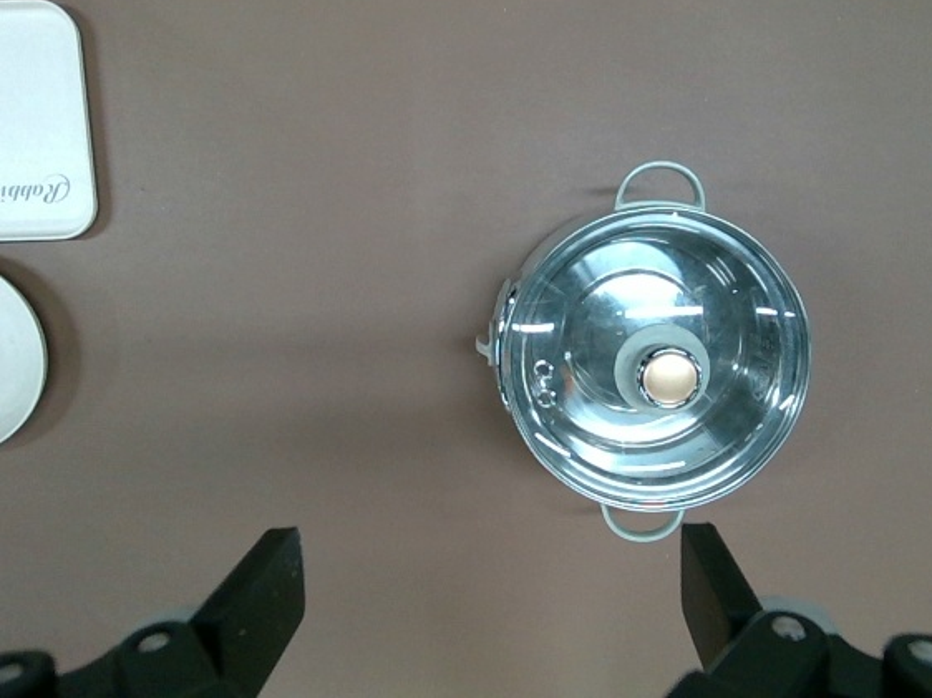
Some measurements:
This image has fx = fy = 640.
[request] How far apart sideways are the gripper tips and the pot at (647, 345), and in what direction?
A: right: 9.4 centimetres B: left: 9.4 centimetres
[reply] A
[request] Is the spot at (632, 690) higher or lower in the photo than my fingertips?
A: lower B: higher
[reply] A
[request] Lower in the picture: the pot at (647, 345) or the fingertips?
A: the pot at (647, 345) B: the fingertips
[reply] B
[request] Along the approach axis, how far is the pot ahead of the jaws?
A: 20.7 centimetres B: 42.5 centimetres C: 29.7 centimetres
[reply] C
